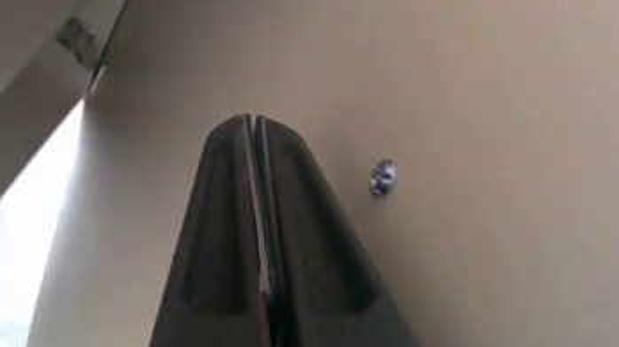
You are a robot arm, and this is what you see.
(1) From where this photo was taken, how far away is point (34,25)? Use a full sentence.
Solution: Looking through the camera, point (34,25) is about 37.5 cm away.
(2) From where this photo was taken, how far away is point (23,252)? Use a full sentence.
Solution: Looking through the camera, point (23,252) is about 69.7 cm away.
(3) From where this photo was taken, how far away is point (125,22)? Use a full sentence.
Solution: Looking through the camera, point (125,22) is about 53.4 cm away.
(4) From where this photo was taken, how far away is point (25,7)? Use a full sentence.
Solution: Looking through the camera, point (25,7) is about 37.6 cm away.
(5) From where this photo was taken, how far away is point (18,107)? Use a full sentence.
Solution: Looking through the camera, point (18,107) is about 63.5 cm away.
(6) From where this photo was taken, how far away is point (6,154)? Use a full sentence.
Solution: Looking through the camera, point (6,154) is about 61.0 cm away.
